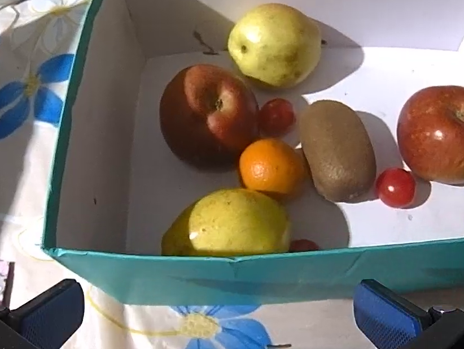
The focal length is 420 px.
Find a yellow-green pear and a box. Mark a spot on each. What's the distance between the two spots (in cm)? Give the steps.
Yellow-green pear: at (274, 43), depth ≈ 27.0 cm
Box: at (408, 17), depth ≈ 29.3 cm
Offset across the image ≈ 12.1 cm
Depth offset = 29.3 - 27.0 = 2.3 cm
Total distance = √(offset across the image² + depth offset²) = √(12.1² + 2.3²) = 12.3 cm
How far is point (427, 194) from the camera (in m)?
0.27
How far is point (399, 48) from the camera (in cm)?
32.5
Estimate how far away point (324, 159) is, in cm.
24.8
